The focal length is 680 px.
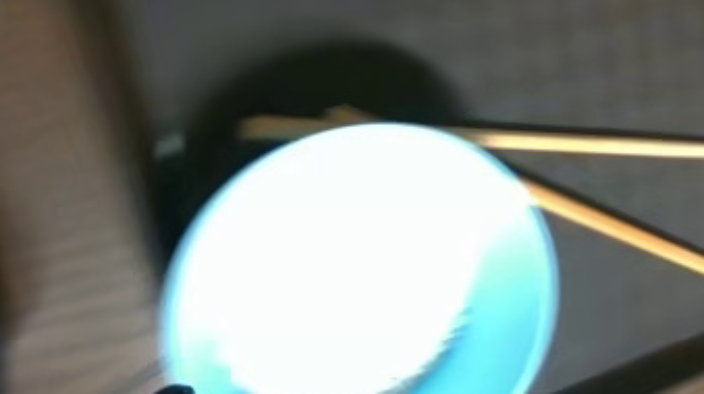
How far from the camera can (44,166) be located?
0.235 meters

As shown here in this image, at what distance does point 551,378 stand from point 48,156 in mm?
213

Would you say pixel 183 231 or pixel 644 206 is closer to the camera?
pixel 183 231

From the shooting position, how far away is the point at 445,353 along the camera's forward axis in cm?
26.3

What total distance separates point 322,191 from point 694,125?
16.8 centimetres

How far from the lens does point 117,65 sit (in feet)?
0.755

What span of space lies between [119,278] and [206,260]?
0.047 m

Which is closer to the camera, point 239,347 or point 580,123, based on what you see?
point 239,347

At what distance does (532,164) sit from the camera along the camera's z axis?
26.7 centimetres

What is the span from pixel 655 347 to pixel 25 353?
254mm

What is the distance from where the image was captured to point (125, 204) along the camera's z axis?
0.242 m

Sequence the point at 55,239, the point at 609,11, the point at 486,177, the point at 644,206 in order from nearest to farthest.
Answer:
the point at 486,177 < the point at 55,239 < the point at 609,11 < the point at 644,206

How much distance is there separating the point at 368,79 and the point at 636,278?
0.496ft

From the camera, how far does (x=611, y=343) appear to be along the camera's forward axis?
293 millimetres

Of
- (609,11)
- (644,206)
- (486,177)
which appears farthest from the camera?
(644,206)

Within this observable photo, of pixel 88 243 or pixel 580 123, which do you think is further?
pixel 580 123

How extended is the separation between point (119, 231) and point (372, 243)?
86mm

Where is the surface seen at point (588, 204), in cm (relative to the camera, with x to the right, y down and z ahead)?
(10.1, 0.3, 27.6)

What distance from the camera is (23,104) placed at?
23.0cm

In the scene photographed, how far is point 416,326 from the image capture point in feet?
0.857

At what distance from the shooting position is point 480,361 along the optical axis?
250 mm

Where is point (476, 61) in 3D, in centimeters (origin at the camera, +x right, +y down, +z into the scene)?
(4.8, -5.2, 25.4)

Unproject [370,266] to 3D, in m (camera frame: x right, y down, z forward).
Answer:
(0.008, 0.026, 0.254)
